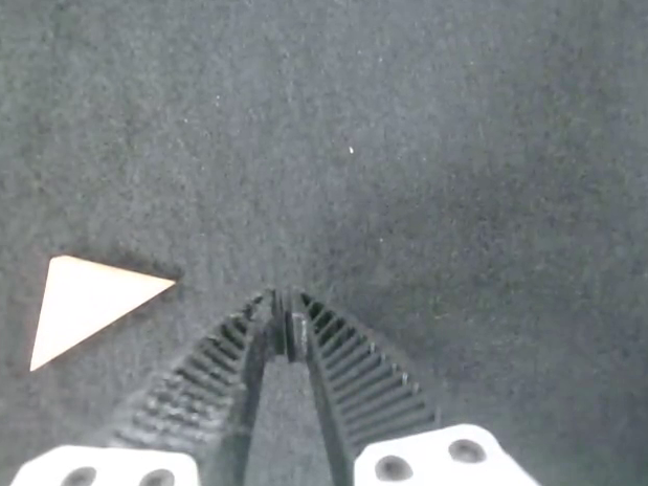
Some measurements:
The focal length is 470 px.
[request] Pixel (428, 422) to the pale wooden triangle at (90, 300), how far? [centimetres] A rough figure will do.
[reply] 10 cm
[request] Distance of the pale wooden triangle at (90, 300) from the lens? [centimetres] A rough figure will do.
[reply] 14 cm
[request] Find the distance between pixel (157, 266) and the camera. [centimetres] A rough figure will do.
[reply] 15 cm
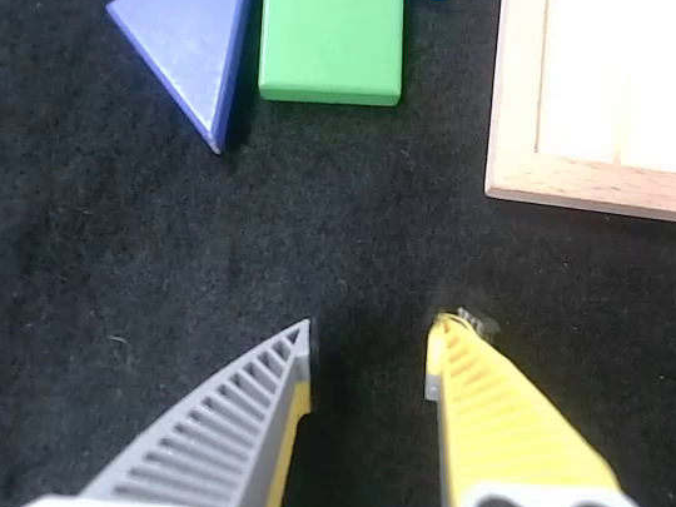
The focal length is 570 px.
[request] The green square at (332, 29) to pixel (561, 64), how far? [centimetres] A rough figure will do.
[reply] 6 cm
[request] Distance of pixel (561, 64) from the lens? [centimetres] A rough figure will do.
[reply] 14 cm
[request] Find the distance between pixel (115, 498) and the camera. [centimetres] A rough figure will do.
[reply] 8 cm
